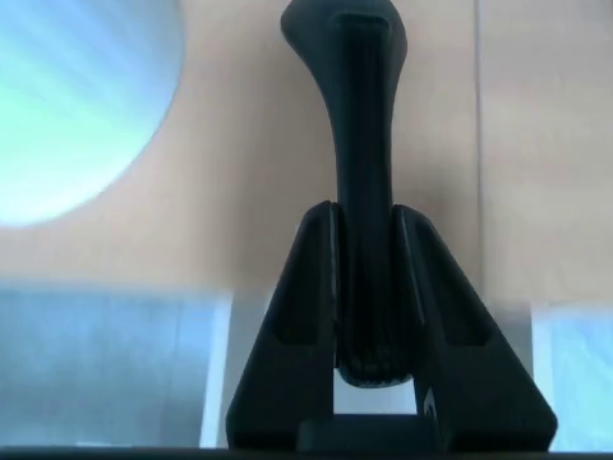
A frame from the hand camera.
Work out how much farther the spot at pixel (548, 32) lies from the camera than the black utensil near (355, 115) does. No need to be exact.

10 cm

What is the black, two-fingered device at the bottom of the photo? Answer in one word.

gripper

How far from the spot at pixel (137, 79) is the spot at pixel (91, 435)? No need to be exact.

110 cm

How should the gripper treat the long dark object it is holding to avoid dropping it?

keep the fingers firmly closed

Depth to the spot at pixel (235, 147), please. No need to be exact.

23 cm

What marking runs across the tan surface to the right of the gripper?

a thin dark straight line

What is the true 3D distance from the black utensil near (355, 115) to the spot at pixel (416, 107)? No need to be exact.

11 cm

